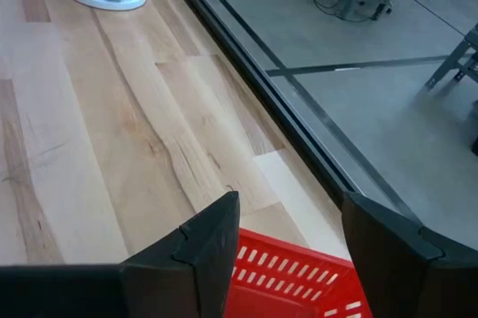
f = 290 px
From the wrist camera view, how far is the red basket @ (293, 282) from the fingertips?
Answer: ~11.0 cm
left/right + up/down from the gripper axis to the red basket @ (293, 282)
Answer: 0.5 cm right; 9.4 cm down
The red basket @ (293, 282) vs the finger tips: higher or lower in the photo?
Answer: lower
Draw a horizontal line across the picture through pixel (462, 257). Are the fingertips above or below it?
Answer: above
